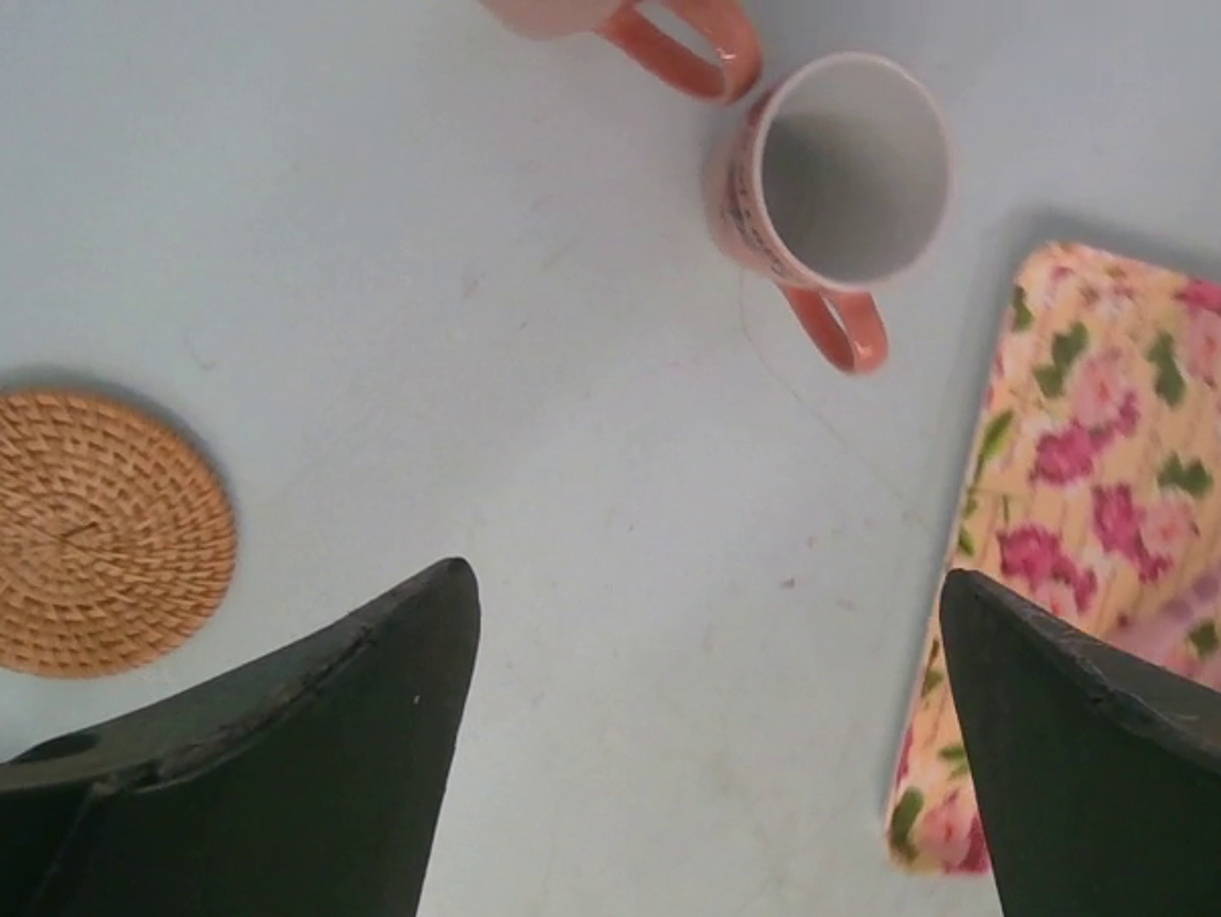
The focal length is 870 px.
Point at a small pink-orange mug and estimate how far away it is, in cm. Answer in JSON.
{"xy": [830, 171], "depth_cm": 30.3}
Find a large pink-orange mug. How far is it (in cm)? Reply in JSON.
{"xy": [729, 90], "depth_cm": 25.9}
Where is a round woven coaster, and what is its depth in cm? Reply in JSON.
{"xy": [53, 506], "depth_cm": 28.4}
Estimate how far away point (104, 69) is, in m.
0.270
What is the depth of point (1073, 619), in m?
0.426
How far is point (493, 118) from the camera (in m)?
0.308
